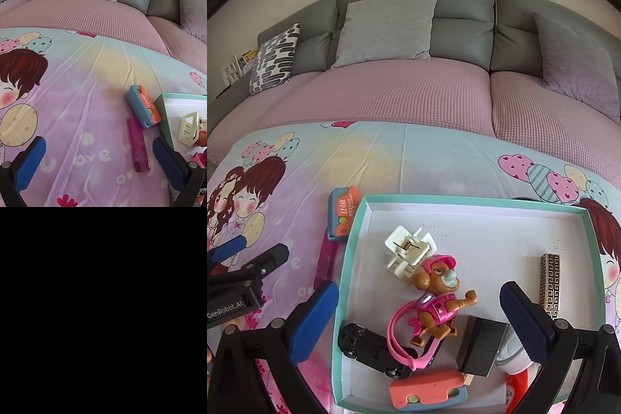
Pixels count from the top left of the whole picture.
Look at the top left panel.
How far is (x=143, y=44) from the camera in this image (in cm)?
36.1

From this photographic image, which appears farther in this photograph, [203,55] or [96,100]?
[203,55]

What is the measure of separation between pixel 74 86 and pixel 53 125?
2.80 inches

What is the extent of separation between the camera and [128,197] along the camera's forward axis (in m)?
0.13

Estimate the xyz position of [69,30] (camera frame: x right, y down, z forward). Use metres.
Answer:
(-0.088, -0.193, 0.293)

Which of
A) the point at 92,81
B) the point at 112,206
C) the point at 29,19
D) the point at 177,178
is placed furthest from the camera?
the point at 29,19

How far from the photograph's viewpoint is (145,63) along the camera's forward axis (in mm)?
267

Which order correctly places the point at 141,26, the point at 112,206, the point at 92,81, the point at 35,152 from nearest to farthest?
the point at 35,152 < the point at 112,206 < the point at 92,81 < the point at 141,26

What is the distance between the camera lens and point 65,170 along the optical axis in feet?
0.44

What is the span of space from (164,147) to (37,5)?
0.64 meters

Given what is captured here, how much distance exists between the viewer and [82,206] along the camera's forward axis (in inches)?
4.48

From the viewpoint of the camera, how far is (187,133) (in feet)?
0.57

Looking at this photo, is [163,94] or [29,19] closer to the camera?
[163,94]

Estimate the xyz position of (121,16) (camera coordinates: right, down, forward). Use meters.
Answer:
(0.075, -0.346, 0.425)

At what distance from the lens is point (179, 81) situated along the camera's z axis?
0.27 metres

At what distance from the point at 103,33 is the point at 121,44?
8.5cm

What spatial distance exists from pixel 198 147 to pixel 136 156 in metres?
0.14

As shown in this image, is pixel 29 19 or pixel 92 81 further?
pixel 29 19

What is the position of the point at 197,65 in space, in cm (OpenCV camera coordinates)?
(37.3, -14.7, 39.5)

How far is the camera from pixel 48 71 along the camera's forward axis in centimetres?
19.9

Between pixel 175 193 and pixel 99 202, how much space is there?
0.10 m

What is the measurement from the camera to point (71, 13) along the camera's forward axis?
14.18 inches

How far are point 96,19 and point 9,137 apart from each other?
412 mm
